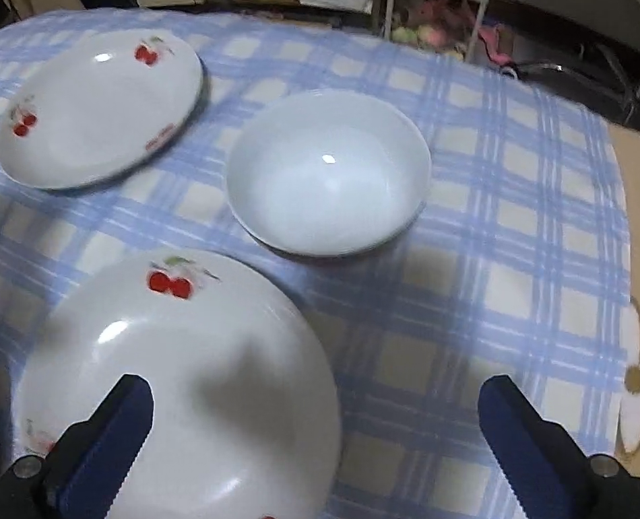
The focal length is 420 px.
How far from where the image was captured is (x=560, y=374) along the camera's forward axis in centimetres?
20.9

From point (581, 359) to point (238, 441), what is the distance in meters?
0.21

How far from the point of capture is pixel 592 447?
19.0 centimetres

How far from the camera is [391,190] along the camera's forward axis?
0.26m

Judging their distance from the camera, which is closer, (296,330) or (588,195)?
(296,330)

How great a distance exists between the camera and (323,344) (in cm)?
22.6

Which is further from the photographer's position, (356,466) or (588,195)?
(588,195)

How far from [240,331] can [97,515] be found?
0.17 metres

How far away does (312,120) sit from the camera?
0.813ft

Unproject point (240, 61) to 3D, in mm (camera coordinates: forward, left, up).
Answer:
(329, 69, 173)

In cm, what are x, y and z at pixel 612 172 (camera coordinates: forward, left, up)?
(27.5, -24.0, 7.2)

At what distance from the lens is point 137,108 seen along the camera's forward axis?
311 mm

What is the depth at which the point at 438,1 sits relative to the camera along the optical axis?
0.87 metres

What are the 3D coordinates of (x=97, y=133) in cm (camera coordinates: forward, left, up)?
(29.9, 18.5, 10.5)

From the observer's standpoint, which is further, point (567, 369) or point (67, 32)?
point (67, 32)

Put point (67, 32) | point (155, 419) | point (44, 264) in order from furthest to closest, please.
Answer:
point (67, 32) > point (44, 264) > point (155, 419)

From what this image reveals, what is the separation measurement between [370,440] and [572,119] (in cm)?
31.5

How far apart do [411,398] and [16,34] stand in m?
0.65

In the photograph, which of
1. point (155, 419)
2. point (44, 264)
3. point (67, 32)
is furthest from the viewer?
point (67, 32)

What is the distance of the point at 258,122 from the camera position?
238mm

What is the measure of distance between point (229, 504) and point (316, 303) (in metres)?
0.12

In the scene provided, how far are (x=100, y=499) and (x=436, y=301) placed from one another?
19.9 cm

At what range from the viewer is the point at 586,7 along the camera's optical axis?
0.88 meters
